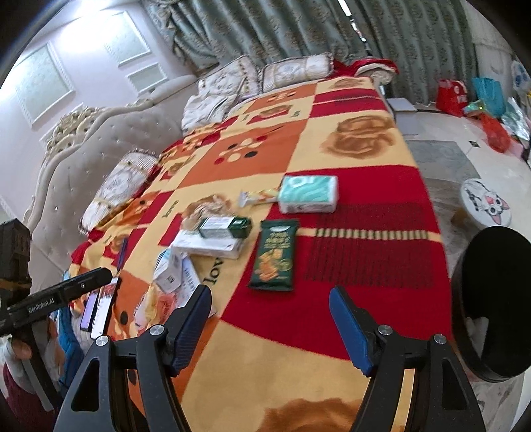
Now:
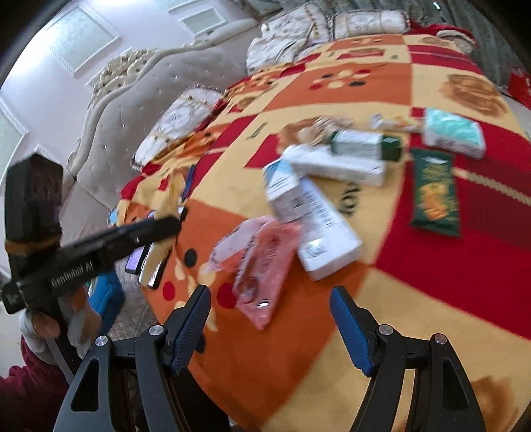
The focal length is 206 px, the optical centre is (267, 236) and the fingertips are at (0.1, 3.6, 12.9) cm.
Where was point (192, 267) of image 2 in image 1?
[125, 324]
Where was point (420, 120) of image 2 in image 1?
[279, 190]
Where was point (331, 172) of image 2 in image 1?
[202, 252]
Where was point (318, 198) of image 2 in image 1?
[191, 273]
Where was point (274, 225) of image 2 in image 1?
[162, 294]
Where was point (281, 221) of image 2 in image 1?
[165, 292]
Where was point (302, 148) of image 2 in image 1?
[186, 233]
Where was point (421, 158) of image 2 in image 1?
[268, 228]
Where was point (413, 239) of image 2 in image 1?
[250, 297]
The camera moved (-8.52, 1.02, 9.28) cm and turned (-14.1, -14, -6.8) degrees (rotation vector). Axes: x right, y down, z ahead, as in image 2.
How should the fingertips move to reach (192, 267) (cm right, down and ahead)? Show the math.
In image 1: (125, 324)
Lens distortion: too large to triangulate
Depth ≈ 26.4 cm
Right of the camera ≈ -10.2 cm
Down from the camera ≈ 4.1 cm
From the fingertips = (right, down, depth) - fingertips = (-10.2, 4.1, 26.4) - (0.1, 3.6, 12.9) = (-10.3, 0.5, 13.5) cm
If I closed now, would that point be between the fingertips? no
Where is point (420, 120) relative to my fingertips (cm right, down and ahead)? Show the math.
In image 1: (279, 190)
Lens distortion: too large to triangulate
Depth ≈ 16.8 cm
Right of the camera ≈ 18.9 cm
Down from the camera ≈ -14.2 cm
From the fingertips = (right, down, depth) - fingertips = (18.9, -14.2, 16.8) - (0.1, 3.6, 12.9) = (18.8, -17.8, 3.9) cm
If I closed now, would that point be between the fingertips? no
